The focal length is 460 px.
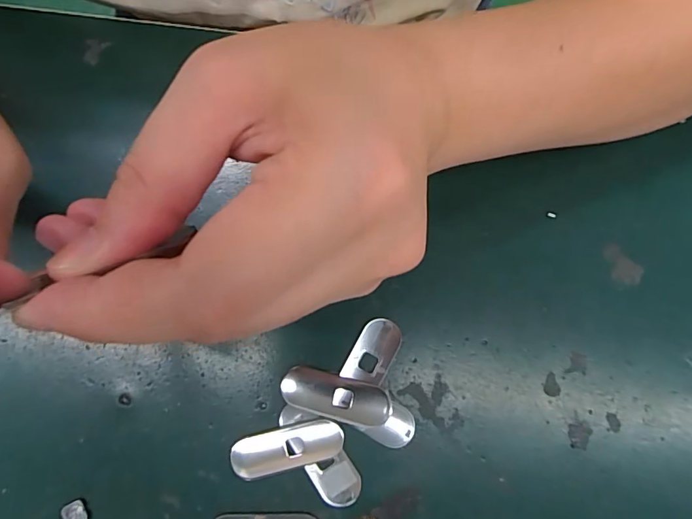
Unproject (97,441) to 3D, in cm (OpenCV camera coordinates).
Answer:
(-11.5, 8.4, 21.1)

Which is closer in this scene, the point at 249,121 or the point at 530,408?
the point at 249,121

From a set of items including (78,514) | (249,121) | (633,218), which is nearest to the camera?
(249,121)

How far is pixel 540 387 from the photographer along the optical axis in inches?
8.42

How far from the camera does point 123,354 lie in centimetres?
21.9

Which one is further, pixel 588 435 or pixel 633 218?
pixel 633 218

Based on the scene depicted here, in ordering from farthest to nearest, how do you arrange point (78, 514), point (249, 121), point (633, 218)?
point (633, 218), point (78, 514), point (249, 121)

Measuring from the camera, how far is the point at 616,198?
0.23 m

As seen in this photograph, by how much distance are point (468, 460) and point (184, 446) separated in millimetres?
131

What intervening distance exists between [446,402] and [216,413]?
0.11 meters

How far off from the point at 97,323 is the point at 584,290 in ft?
0.69

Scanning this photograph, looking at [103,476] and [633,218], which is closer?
[103,476]

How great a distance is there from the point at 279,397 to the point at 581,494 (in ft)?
0.47

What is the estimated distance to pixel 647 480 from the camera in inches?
8.10

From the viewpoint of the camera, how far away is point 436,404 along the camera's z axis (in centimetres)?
21.4

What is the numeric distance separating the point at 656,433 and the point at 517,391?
6.4 cm

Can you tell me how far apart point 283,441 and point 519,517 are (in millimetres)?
111

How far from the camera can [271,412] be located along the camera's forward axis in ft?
0.70

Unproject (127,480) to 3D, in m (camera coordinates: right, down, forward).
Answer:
(-0.100, 0.101, 0.208)

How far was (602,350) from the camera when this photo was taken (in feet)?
0.71

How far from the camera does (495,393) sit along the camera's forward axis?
0.703ft

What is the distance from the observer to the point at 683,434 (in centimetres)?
20.7

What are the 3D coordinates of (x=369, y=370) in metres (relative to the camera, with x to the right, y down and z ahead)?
(0.011, 0.053, 0.215)
